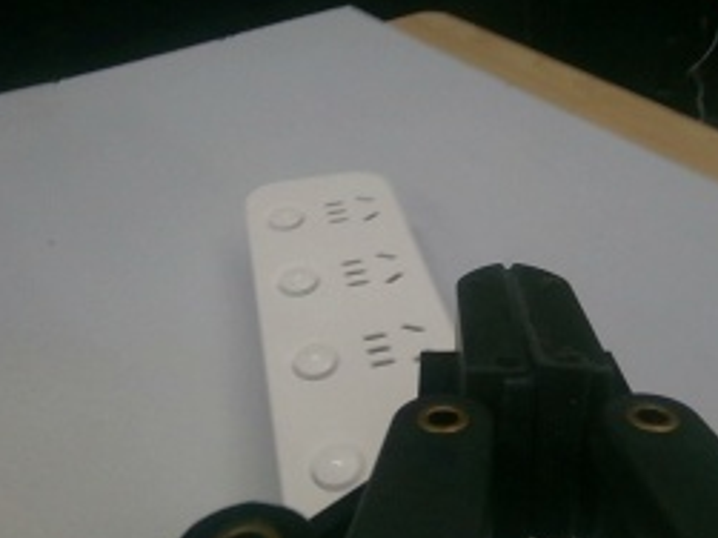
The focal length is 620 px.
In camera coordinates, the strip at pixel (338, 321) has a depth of 0.237 meters.
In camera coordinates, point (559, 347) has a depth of 0.079 meters.
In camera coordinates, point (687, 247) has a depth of 0.310 meters.
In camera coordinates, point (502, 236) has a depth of 0.322 meters.
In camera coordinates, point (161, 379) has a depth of 0.258 meters.
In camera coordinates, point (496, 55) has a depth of 0.547 meters.
